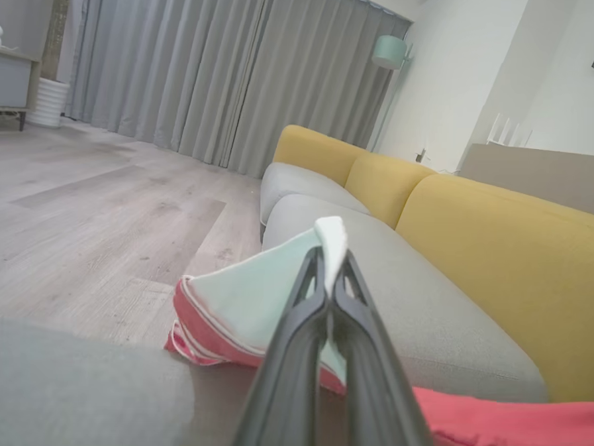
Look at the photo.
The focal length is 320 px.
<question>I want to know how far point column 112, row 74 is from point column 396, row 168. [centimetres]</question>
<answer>297.9 cm</answer>
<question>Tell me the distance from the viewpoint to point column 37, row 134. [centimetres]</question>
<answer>237.6 cm</answer>
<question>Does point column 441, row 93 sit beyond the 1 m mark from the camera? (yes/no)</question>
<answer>yes</answer>
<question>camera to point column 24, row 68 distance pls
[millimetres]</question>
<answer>2154 mm</answer>
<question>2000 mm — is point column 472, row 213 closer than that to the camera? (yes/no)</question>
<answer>yes</answer>
